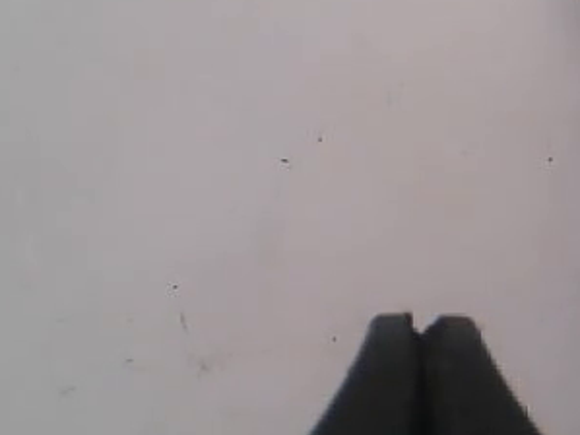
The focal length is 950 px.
sensor-to-point <315, 383> distance: 26cm
shallower of point <94, 268> and point <400, 39>: Point <94, 268>
point <156, 2> camera range: 38cm
further back: point <258, 82> or point <410, 298>: Point <258, 82>
Distance (point <315, 383>, point <400, 39>): 15cm
point <458, 397> depth from viewpoint: 9cm
